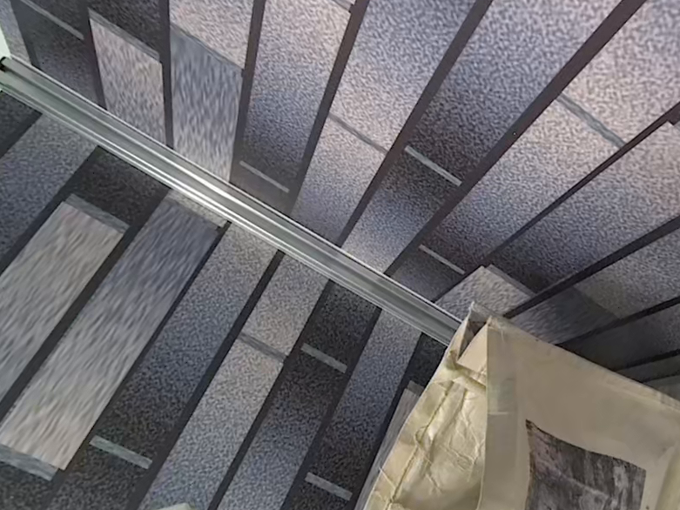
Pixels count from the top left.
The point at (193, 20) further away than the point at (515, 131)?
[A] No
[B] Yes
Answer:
[B]
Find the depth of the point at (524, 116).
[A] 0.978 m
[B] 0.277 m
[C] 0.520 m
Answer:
[C]
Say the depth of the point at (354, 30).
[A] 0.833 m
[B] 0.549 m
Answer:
[B]
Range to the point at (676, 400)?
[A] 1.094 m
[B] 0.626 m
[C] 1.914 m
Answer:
[B]
